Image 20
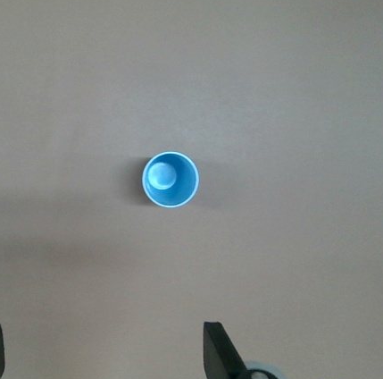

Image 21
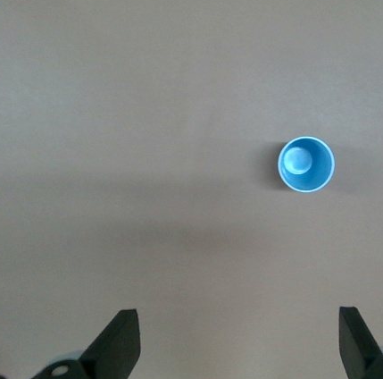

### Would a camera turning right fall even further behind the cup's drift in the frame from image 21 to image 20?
yes

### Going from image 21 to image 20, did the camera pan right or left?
right

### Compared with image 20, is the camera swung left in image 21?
yes

